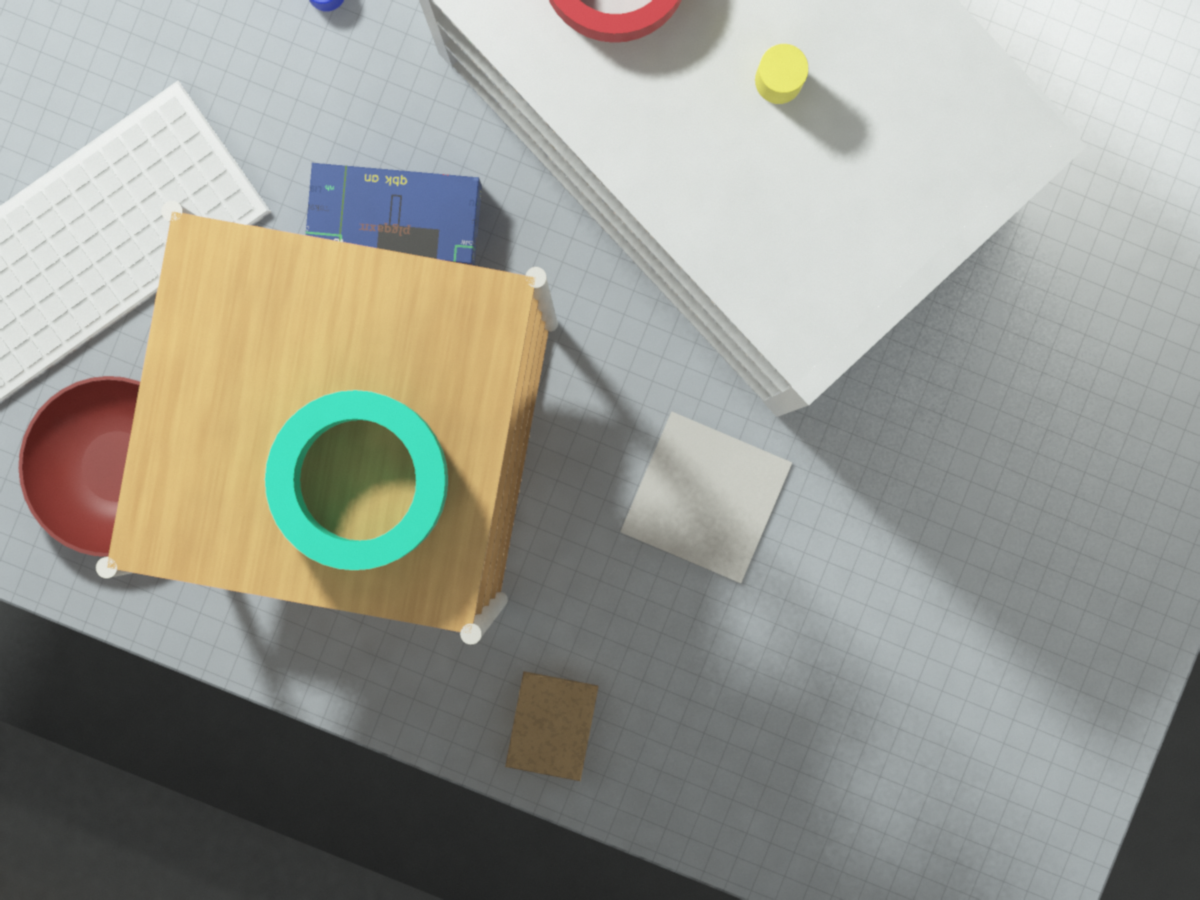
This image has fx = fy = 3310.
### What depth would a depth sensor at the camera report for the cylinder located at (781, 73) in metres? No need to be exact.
Around 2.2 m

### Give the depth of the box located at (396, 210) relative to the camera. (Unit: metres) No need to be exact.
Around 2.6 m

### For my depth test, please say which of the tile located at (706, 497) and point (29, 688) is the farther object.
Point (29, 688)

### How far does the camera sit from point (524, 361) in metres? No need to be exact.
Around 2.2 m

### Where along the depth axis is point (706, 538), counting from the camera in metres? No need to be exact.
Around 2.7 m

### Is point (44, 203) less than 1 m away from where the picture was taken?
Nope

